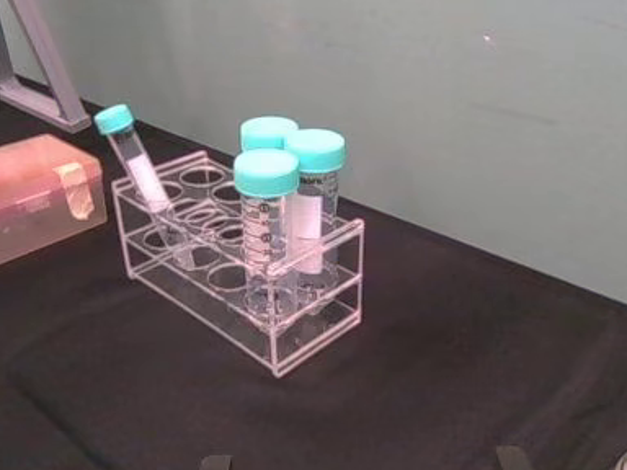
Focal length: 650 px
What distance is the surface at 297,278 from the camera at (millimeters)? 378 mm
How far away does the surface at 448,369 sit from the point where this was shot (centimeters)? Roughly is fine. 38 cm
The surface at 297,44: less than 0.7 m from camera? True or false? false
